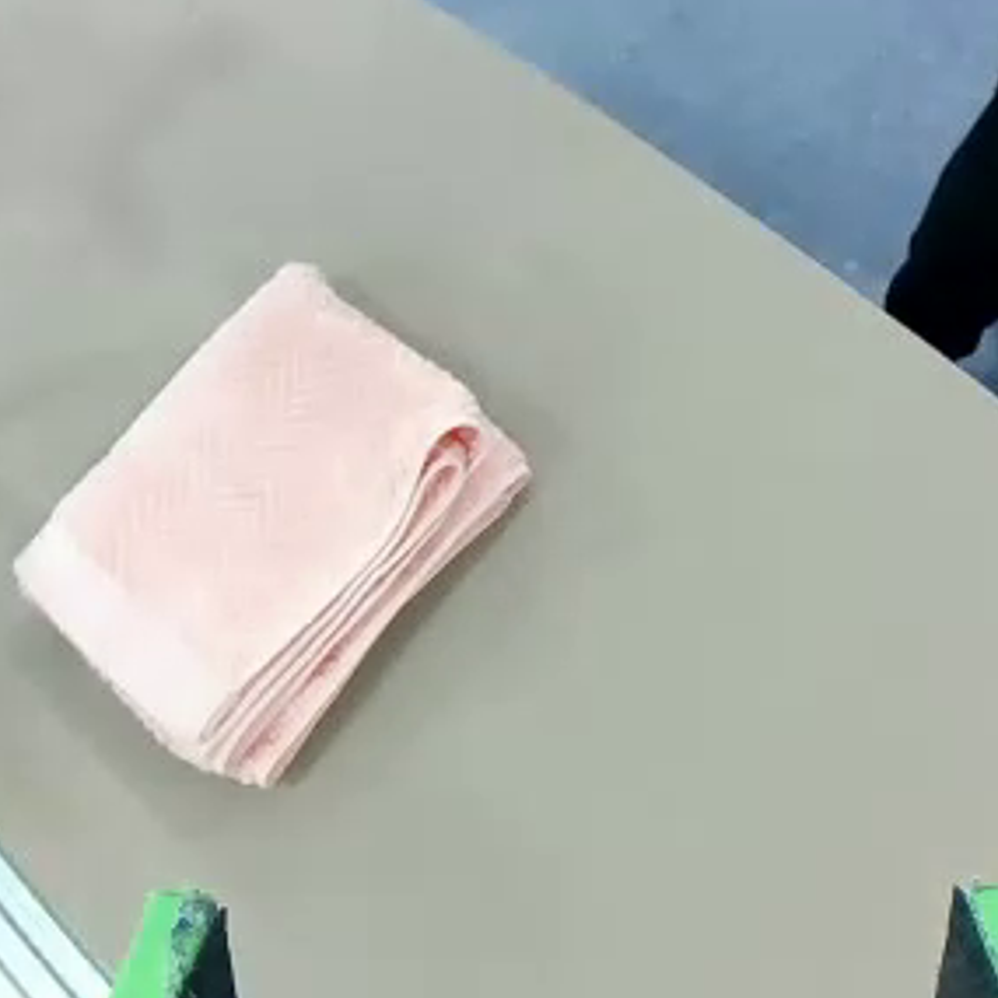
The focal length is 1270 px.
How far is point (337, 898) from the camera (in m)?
0.691
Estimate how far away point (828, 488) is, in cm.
71.2
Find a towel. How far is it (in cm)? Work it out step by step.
Pixel: (278, 516)
Edges: (120, 698), (416, 352)
Apparent size = √((416 - 120)² + (698 - 352)²) = 455 px
Physical size ≈ 25.2 cm
Distance = focal length · physical size / apparent size = 1270 · 25.2 / 455 = 70.3 cm
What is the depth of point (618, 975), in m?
0.660
